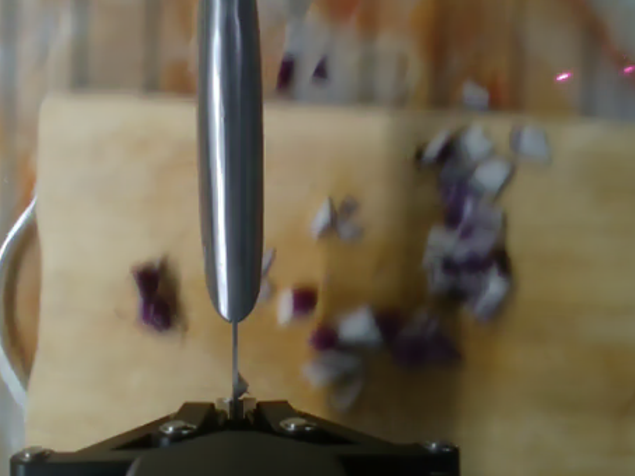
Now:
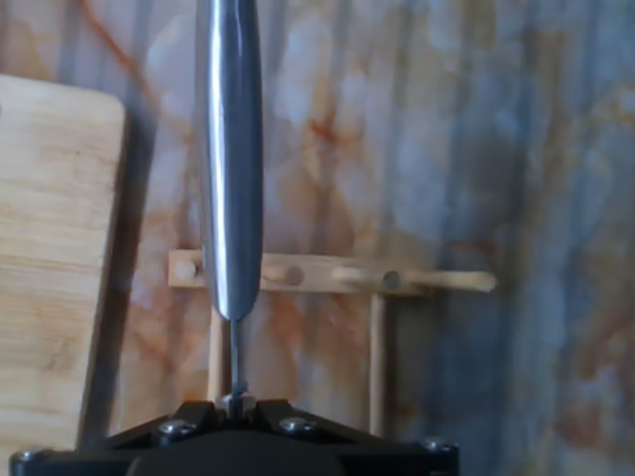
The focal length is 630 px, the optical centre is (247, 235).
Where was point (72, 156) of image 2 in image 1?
[626, 194]
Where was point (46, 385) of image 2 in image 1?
[619, 431]
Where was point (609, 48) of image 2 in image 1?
out of view
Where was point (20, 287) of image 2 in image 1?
[585, 334]
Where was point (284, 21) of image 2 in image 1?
out of view
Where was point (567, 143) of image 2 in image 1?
out of view
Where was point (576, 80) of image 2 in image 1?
out of view
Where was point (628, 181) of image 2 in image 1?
out of view
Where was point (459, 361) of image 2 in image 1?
out of view
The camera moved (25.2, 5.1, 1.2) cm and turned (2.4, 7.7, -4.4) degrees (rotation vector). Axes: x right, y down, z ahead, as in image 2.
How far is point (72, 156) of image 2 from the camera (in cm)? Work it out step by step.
Same point in image 1: (626, 194)
Lens distortion: small
Corrected for the turn = (626, 194) rotated by (-2.4, -7.7, 4.4) degrees = (519, 246)
Shift in x = 519 - 72 = 447 px
Pixels from centre = 519 - 247 = 272 px
Depth = (focal length * move right - pixels from centre * move ahead) / shift = (630 * 25.2 - 272 * 1.2) / 447 = (15876 - 326.4) / 447 = 15549.6 / 447 = 34.8 cm
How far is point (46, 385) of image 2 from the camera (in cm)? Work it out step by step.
Same point in image 1: (619, 431)
Lens distortion: small
Corrected for the turn = (619, 431) rotated by (-2.4, -7.7, 4.4) degrees = (501, 470)
Shift in x = 501 - 46 = 455 px
Pixels from centre = 501 - 247 = 254 px
Depth = (focal length * move right - pixels from centre * move ahead) / shift = (630 * 25.2 - 254 * 1.2) / 455 = (15876 - 304.8) / 455 = 15571.2 / 455 = 34.2 cm
